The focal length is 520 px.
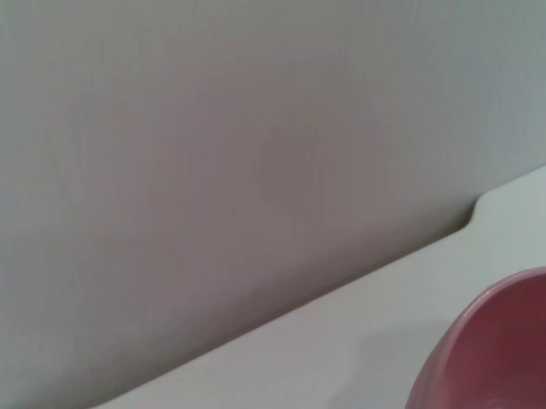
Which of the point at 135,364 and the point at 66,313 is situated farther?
the point at 135,364

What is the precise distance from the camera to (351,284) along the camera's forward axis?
0.37 meters

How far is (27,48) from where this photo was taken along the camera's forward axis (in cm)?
19.7

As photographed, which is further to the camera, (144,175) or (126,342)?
(126,342)

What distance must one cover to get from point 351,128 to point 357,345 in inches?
5.35

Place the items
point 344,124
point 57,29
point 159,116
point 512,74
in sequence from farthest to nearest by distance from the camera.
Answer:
point 512,74 → point 344,124 → point 159,116 → point 57,29

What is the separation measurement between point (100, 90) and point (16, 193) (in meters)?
0.06

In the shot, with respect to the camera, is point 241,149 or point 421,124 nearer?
point 241,149

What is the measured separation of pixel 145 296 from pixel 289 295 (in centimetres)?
11.8

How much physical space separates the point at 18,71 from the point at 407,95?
0.739ft

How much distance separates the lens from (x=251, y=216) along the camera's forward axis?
0.31m

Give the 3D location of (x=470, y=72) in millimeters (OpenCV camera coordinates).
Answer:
(137, -91, 353)

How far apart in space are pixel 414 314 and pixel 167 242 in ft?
0.56

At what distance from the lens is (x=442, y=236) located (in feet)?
1.51

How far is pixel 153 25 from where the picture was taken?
21.7 cm

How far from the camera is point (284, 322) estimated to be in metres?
0.34

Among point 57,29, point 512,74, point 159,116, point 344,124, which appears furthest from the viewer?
point 512,74

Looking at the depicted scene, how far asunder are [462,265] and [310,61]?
0.20m

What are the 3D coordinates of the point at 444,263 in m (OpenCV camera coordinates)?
(0.131, 0.043, 0.388)

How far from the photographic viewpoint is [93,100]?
0.726ft

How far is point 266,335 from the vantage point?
333 mm

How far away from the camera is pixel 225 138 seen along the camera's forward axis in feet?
0.89

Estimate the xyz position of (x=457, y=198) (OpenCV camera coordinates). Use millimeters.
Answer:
(160, -7, 440)
